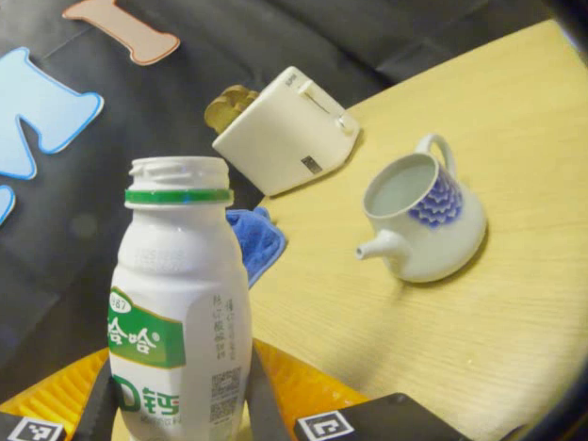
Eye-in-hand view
Prompt: What's the depth to point (x=144, y=39)? No need to be exact.
Response: I'd estimate 21 inches.

Prompt: Can you tell how far point (x=238, y=416) is from the camera? No need to be exact.
Response: It's 5 inches away.

Prompt: Would you say point (x=349, y=361) lies more than 16 inches from where the camera is? Yes or no?
Response: no

